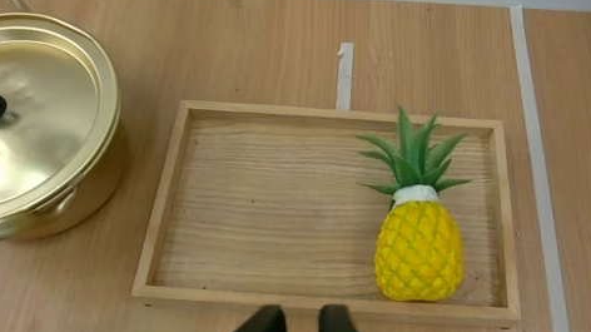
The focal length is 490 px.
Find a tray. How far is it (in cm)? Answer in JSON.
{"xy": [269, 214], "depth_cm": 36.6}
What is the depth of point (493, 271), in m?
0.35
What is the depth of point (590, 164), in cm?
40.2
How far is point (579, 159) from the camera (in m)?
0.40
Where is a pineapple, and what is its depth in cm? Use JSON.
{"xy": [418, 249], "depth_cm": 29.8}
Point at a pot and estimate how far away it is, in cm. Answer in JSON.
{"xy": [24, 128], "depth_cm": 31.4}
